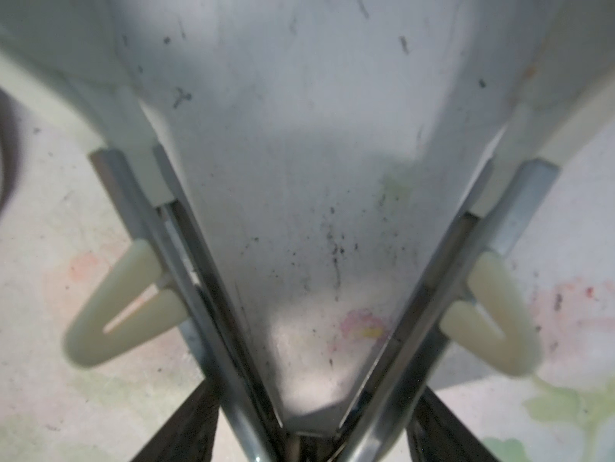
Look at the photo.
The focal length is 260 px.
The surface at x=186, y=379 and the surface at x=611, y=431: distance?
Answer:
16 centimetres
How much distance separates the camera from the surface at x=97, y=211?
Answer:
8 centimetres
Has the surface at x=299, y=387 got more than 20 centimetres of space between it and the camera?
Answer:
no
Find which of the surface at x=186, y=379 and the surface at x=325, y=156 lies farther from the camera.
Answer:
the surface at x=186, y=379
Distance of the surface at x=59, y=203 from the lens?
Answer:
8 centimetres
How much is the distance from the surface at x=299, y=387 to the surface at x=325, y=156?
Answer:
8 centimetres
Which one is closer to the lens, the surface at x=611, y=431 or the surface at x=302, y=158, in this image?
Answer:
the surface at x=302, y=158
